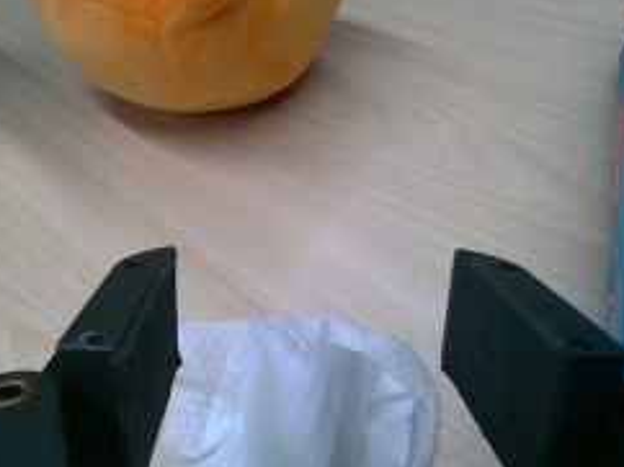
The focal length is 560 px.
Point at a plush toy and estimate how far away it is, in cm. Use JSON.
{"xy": [186, 21], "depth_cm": 20.7}
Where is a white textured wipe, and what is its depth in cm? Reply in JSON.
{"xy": [300, 429], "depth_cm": 13.2}
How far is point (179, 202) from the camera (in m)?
0.23
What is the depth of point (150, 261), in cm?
9.7
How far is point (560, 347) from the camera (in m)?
0.07
